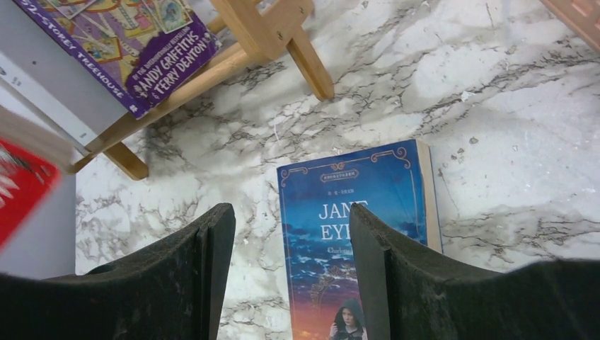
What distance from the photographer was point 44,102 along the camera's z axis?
0.905 feet

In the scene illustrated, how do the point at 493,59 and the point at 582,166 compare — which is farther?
the point at 493,59

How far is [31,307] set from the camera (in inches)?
1.67

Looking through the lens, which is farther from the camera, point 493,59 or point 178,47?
point 178,47

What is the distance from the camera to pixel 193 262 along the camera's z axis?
9.3cm

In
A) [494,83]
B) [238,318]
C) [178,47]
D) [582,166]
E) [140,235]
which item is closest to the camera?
[582,166]

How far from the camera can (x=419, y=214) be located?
9.05 inches

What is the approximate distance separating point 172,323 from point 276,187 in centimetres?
27.3

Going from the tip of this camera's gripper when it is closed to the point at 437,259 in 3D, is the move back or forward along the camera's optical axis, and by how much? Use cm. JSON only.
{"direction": "back", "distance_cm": 6.9}

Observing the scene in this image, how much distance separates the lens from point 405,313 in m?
0.067

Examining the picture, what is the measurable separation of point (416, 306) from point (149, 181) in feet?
1.656

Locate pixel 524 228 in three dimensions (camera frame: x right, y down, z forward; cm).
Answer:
(16.4, 4.2, 22.4)

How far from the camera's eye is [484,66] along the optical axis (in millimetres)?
241

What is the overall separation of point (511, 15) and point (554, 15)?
0.085 ft

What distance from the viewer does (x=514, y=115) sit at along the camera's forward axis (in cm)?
22.9

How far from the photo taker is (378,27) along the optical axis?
29.0 centimetres

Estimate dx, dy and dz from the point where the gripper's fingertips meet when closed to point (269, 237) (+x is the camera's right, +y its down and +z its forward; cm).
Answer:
(-3.1, 5.7, 20.4)

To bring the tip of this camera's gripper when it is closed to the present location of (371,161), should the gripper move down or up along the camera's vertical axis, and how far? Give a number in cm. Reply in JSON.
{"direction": "up", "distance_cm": 2.8}

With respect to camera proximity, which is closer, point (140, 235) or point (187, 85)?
point (187, 85)

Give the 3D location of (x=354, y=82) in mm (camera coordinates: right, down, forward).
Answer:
(52, -88, 301)

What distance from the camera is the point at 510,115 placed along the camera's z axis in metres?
0.231

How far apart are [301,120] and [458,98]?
155 millimetres

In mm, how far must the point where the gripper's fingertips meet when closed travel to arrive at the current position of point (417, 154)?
127

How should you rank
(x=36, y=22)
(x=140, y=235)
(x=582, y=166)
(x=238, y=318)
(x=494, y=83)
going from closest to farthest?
(x=582, y=166), (x=494, y=83), (x=36, y=22), (x=238, y=318), (x=140, y=235)

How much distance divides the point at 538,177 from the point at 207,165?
357mm

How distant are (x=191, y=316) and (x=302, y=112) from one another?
267 mm

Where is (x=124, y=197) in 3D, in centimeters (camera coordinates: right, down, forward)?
(-30.8, 4.4, 53.0)
